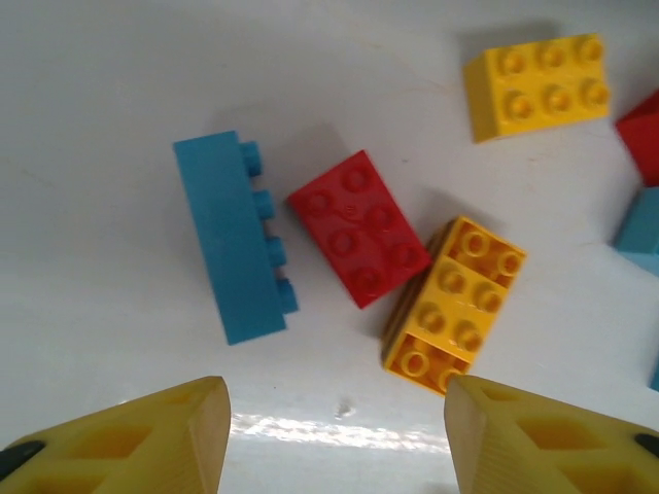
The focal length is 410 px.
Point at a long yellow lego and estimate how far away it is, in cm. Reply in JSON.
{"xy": [531, 86], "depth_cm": 14.8}
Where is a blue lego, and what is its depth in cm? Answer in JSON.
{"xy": [218, 165], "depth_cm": 12.0}
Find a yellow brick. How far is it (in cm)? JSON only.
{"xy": [445, 313], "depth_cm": 14.8}
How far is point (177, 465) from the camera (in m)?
0.066
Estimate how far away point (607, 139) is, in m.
0.177
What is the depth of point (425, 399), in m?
0.170
